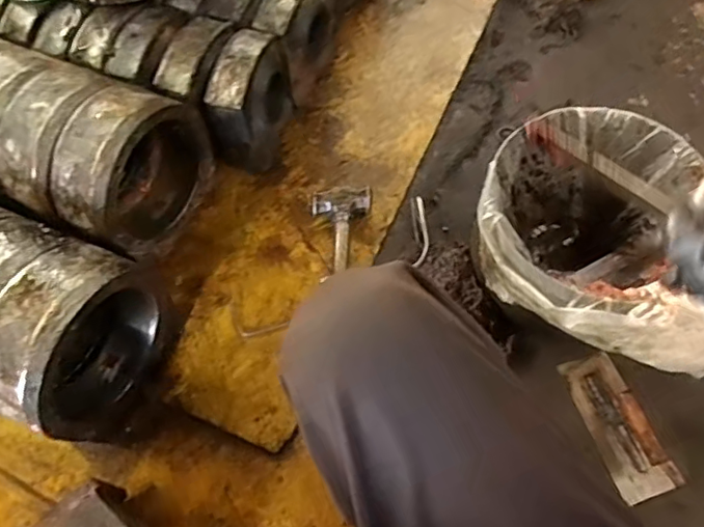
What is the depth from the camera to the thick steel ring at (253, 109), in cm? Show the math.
Edges: (270, 34), (229, 163)
Actual size parallel to the image plane ≈ 22.3 cm
Size in the image = sqrt((270 - 229)^2 + (163 - 34)^2) = 135 px
Focal length ≈ 590 px
Depth = focal length * actual size / size in the image = 590 * 22.3 / 135 = 97.5 cm
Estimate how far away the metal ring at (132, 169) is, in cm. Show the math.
Edges: (172, 99), (102, 239)
Actual size parallel to the image plane ≈ 22.6 cm
Size in the image = sqrt((172 - 102)^2 + (239 - 99)^2) = 157 px
Depth = focal length * actual size / size in the image = 590 * 22.6 / 157 = 84.9 cm
